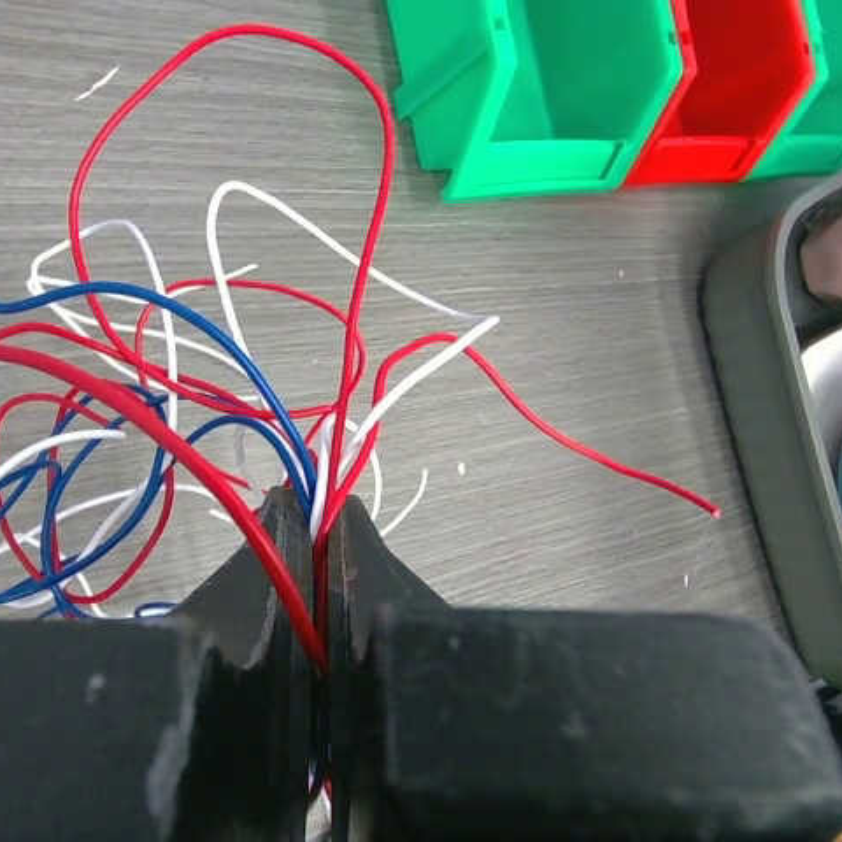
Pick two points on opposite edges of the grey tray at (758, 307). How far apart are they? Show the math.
Real size ~ 29.2 cm
Edge pixels: (797, 200), (797, 648)
Apparent size = 648 - 200 = 448 px
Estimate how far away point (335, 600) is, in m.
0.09
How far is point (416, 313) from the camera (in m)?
0.34
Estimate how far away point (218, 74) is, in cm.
30.5
